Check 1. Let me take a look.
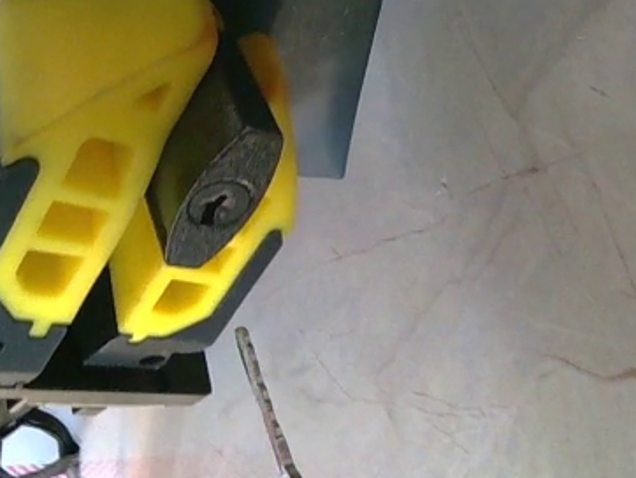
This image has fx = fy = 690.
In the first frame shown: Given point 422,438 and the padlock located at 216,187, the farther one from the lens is point 422,438.
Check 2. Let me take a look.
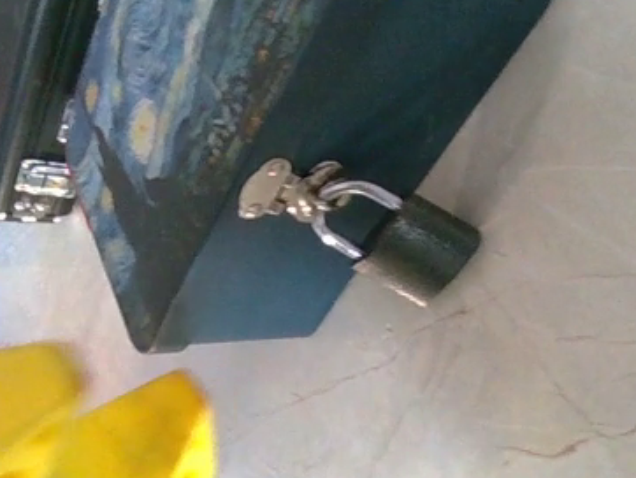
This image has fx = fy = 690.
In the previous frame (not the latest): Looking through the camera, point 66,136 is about 10.4cm away.
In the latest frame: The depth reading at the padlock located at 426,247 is 21.4cm.
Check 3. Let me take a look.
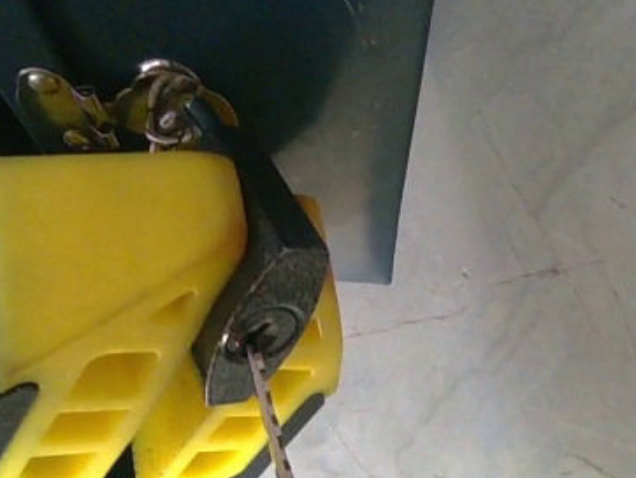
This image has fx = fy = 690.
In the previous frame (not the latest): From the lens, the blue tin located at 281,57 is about 18.0cm away.
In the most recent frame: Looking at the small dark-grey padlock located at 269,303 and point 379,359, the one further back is point 379,359.
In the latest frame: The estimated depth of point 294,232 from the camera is 9.1cm.
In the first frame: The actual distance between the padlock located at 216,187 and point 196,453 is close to 30.1cm.
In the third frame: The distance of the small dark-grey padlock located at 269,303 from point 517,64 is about 13.3cm.
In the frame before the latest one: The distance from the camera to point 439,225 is 21.3cm.
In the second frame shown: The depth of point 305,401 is 29.0cm.
